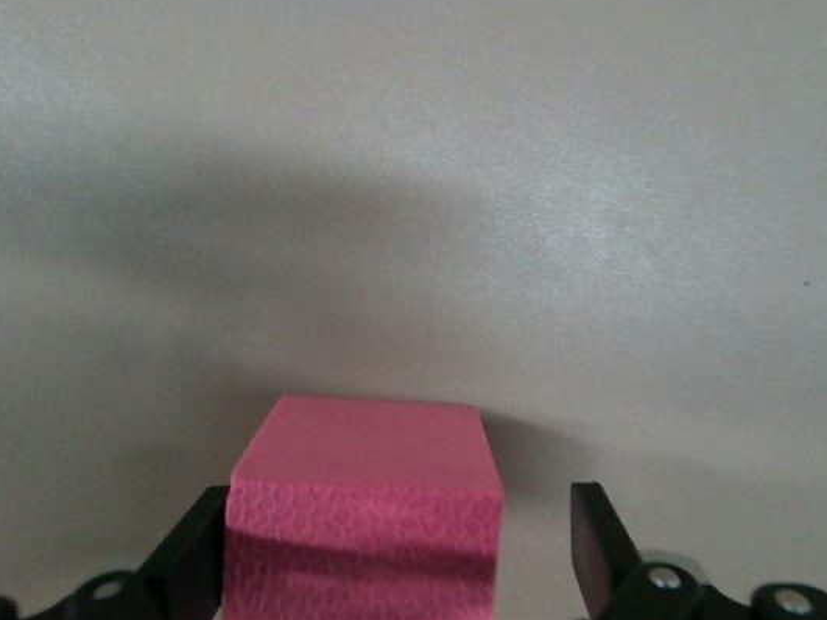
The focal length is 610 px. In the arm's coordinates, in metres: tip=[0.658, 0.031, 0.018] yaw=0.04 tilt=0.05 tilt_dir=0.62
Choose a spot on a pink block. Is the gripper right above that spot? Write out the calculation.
Pink block: at (365, 516)
Spot straight below the gripper: (406, 497)
Offset right in the picture ≈ -0.009 m
Offset up in the picture ≈ 0.011 m, ignoring height (the point only appears below the landing spot because of the viewpoint)
Picture right, in the arm's axes = (cos(yaw), sin(yaw)) = (cos(0.04), sin(0.04)) = (0.999, 0.040)
Picture up, in the arm's axes = (-sin(yaw), cos(yaw)) = (-0.040, 0.999)
Move = offset right · picture right + offset up · picture up = -0.009 · (0.999, 0.040) + 0.011 · (-0.040, 0.999) = (-0.009, 0.011) m
Goal = tip + move = (0.658, 0.031) + (-0.009, 0.011) = (0.649, 0.042) m
Length of the move = √((-0.009)² + 0.011²) = 0.014 m
Lined up (within 0.02 m)? 0.014 < 0.02, so yes
